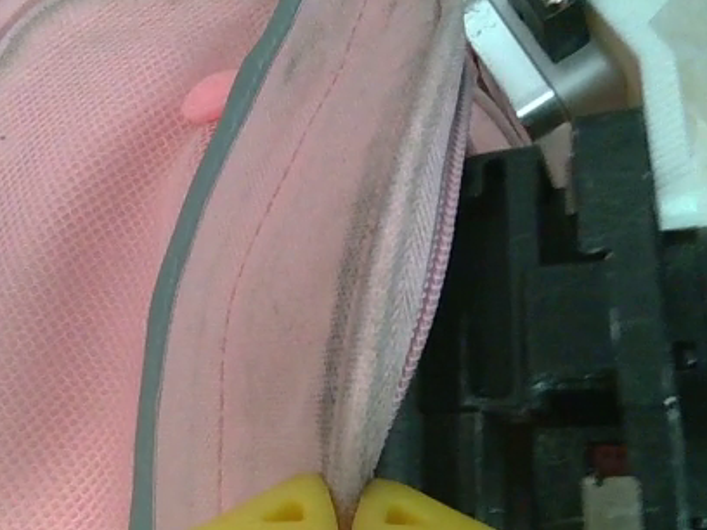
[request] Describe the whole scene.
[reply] Pink fabric with a mesh panel, grey piping and a zip fills the left and middle of the view. Black plastic parts sit on the right, with a shiny metal piece and something white at the top right. Two yellow gripper tips meet at the zip edge at the bottom.
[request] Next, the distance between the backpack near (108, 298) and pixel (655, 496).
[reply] 4.9 inches
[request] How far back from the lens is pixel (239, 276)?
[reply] 4.9 inches
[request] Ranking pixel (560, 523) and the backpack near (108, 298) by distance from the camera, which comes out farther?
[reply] The backpack near (108, 298)
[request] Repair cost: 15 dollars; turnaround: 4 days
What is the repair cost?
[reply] 15 dollars
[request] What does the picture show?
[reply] A close-up of a pink fabric item with a zip and grey trim, held at its edge by yellow gripper tips, next to some black plastic parts.
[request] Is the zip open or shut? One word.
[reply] Open
